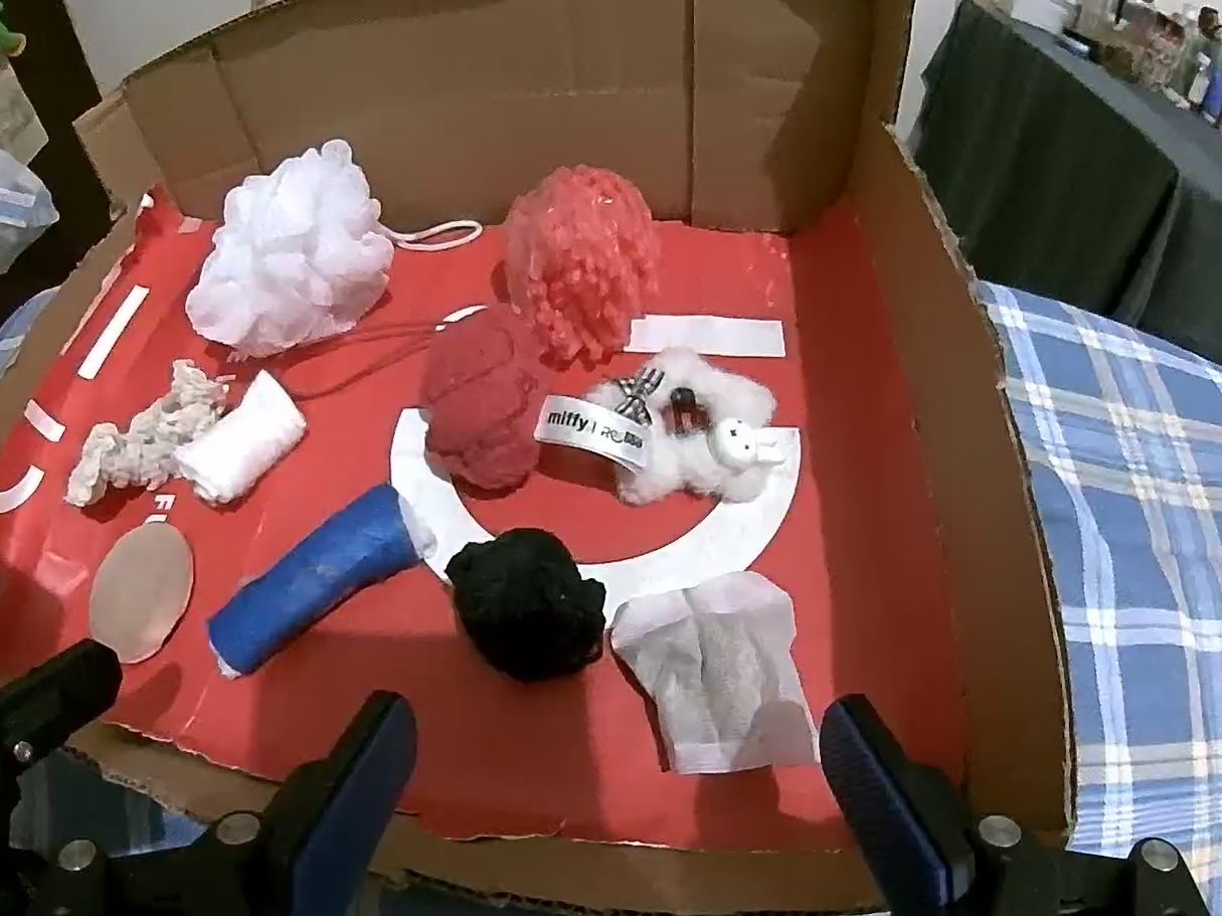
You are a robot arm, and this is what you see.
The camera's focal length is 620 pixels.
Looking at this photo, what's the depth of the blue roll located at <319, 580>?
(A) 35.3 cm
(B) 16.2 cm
B
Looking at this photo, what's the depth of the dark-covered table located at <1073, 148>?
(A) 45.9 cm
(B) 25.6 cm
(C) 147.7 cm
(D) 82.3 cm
A
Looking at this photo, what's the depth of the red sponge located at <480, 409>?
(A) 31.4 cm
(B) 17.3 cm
B
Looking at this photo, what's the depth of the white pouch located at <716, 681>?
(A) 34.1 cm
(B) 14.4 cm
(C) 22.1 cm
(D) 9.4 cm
B
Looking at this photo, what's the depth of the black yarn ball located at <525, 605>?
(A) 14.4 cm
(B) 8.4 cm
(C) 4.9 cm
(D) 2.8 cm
A
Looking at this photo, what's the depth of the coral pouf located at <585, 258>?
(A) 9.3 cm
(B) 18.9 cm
B
